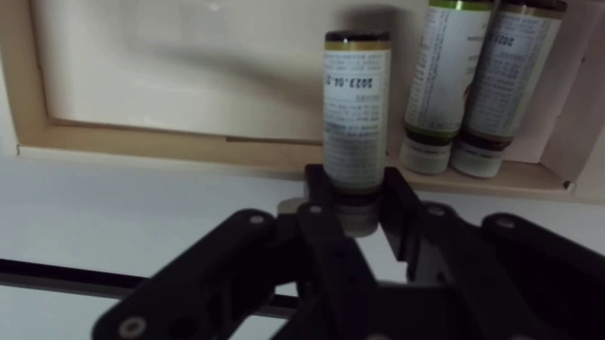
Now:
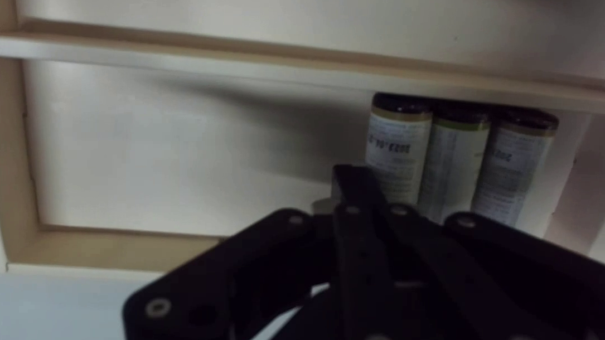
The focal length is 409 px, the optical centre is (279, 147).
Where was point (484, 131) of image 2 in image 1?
[482, 12]
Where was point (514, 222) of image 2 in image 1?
[513, 114]
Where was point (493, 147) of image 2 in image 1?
[494, 33]
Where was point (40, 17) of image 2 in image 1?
out of view
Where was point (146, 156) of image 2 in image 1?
[153, 47]
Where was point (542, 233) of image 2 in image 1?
[540, 137]
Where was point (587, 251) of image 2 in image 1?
[584, 148]
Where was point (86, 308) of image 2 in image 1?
[94, 209]
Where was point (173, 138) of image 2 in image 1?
[179, 28]
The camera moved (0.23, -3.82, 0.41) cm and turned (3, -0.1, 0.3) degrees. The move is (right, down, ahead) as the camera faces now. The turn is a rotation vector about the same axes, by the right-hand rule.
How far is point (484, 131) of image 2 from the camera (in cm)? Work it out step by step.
In image 1: (482, 12)
Lens distortion: small
Corrected for the turn = (482, 12) rotated by (-3, 0.1, -0.3) degrees = (479, 34)
Parallax in y = 34 − 131 = -97 px
Pixels from centre = 34 − 147 = -113 px
Depth = (focal length × move down − pixels from centre × move ahead) / parallax = (409 × (-3.82) − (-113) × 0.41) / (-97) = (-1562.38 − (-46.33)) / (-97) = -1516.05 / (-97) = 15.6 cm
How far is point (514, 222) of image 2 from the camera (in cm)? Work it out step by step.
In image 1: (513, 114)
Lens distortion: small
Corrected for the turn = (513, 114) rotated by (-3, 0.1, -0.3) degrees = (513, 134)
Parallax in y = 134 − 222 = -88 px
Pixels from centre = 134 − 147 = -13 px
Depth = (focal length × move down − pixels from centre × move ahead) / parallax = (409 × (-3.82) − (-13) × 0.41) / (-88) = (-1562.38 − (-5.33)) / (-88) = -1557.05 / (-88) = 17.7 cm
